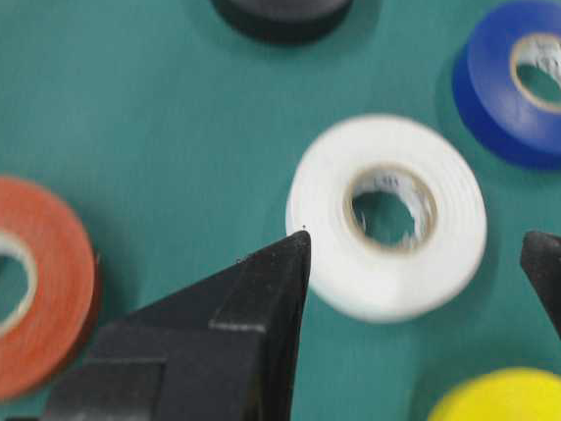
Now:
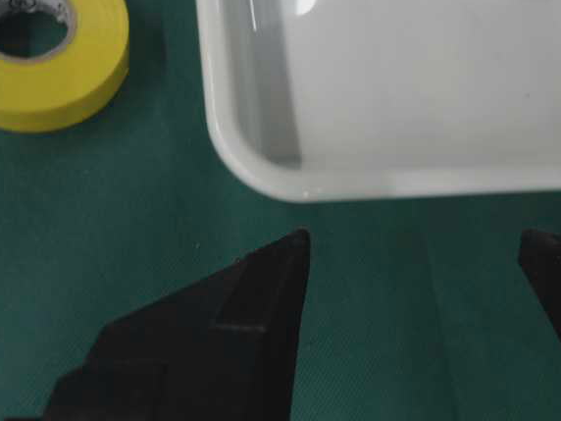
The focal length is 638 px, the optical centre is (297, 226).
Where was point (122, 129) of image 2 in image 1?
out of view
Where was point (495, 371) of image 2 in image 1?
out of view
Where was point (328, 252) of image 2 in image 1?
out of view
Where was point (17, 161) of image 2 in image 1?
out of view
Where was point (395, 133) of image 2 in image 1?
out of view
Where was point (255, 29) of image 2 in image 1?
out of view
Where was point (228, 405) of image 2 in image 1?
on the gripper
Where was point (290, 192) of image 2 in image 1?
out of view
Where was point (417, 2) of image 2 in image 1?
out of view
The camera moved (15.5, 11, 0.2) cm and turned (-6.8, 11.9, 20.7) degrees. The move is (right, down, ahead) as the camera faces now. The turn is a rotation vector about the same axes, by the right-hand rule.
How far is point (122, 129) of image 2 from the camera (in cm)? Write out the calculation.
Same point in image 1: out of view, so can't triangulate
Estimated depth ≈ 25.2 cm
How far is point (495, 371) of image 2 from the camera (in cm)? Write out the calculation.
Same point in image 1: out of view, so can't triangulate
Estimated depth ≈ 26.0 cm
